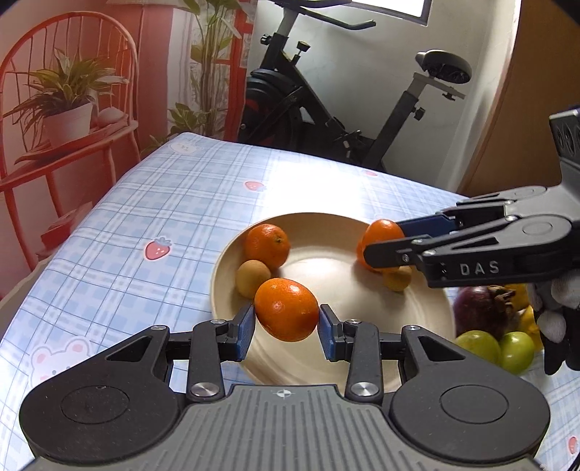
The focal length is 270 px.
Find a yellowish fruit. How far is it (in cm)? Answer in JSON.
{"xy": [252, 274], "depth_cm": 18.9}
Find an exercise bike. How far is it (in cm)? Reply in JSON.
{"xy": [276, 90], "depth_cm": 95.0}
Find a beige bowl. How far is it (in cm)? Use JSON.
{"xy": [321, 260], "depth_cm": 24.2}
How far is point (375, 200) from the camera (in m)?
0.37
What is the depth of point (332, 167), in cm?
43.5
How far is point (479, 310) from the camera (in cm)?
17.6
